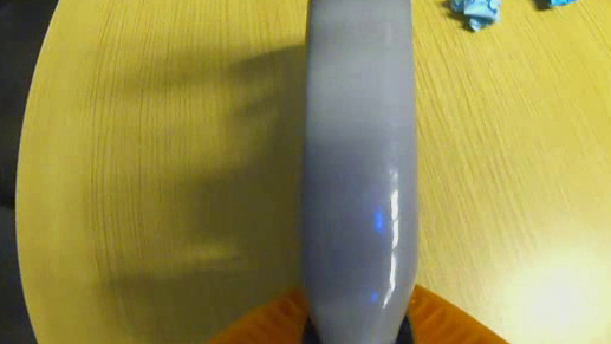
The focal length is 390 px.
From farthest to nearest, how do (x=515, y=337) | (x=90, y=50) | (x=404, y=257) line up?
(x=90, y=50)
(x=515, y=337)
(x=404, y=257)

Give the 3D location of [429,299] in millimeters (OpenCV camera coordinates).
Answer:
(41, 52, 121)

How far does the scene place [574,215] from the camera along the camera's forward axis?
0.174 meters

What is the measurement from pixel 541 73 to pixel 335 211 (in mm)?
187

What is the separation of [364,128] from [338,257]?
0.041 meters

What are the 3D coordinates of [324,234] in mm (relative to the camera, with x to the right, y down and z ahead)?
(5, 19, 102)

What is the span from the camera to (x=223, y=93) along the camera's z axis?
21.9 centimetres

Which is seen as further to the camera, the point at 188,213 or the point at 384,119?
the point at 188,213

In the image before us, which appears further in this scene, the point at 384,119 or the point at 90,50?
the point at 90,50

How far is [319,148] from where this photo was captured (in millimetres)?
105

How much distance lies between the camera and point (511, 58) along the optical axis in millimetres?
201

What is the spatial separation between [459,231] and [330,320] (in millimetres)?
112

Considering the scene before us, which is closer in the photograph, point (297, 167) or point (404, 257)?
point (404, 257)

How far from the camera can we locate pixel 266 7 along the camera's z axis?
0.763 ft

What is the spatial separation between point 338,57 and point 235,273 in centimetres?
14.0

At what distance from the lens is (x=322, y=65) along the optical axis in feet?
0.355

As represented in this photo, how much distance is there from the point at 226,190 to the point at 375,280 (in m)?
0.125

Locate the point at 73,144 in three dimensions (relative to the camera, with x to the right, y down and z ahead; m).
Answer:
(-0.161, -0.014, 0.227)

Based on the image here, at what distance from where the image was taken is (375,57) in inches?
4.14

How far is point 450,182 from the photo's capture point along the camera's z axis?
0.625 feet

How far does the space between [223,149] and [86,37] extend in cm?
17.5

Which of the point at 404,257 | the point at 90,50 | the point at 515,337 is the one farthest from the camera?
the point at 90,50

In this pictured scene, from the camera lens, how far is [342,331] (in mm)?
98
